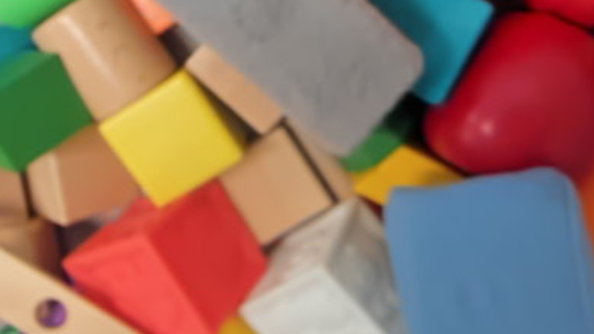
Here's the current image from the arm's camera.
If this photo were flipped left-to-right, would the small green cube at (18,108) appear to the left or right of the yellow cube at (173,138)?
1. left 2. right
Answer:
2.
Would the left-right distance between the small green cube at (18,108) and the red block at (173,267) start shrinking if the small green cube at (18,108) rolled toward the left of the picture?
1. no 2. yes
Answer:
1.
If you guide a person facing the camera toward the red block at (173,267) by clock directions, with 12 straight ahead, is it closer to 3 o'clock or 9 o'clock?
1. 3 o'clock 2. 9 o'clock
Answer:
1.
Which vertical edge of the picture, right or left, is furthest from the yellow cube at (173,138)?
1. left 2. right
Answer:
2.
